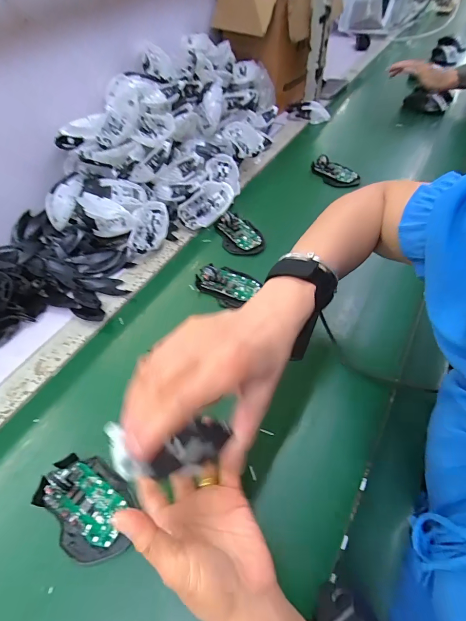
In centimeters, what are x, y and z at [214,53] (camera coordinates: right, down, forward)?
(-4.3, -60.5, 77.7)

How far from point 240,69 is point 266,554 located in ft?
3.117

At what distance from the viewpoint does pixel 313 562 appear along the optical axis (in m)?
0.317

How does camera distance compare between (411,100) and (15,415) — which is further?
(411,100)

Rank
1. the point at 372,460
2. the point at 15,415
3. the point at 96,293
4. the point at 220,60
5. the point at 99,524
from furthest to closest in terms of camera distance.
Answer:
the point at 220,60, the point at 96,293, the point at 15,415, the point at 372,460, the point at 99,524

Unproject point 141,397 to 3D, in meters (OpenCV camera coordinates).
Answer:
(-0.060, 0.057, 0.216)

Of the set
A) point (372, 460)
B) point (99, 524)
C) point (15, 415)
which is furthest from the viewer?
point (15, 415)

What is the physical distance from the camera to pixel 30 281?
0.537 metres

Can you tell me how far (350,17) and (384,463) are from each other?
1657mm

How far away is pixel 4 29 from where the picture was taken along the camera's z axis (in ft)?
1.723

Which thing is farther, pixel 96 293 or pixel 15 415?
pixel 96 293

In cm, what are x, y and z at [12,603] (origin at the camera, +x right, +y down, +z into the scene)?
(-20.3, 27.0, 30.4)

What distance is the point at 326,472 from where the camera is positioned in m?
0.370

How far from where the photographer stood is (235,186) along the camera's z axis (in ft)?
2.281

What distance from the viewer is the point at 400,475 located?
1.167 ft

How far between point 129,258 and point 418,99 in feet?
2.879

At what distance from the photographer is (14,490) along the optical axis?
0.362 metres

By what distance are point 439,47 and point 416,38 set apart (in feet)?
1.021

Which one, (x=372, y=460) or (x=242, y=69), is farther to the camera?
(x=242, y=69)

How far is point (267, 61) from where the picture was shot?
0.824 metres

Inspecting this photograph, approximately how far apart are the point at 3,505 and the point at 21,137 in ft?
2.089

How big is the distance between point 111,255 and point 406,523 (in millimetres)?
546

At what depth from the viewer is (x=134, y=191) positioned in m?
0.618
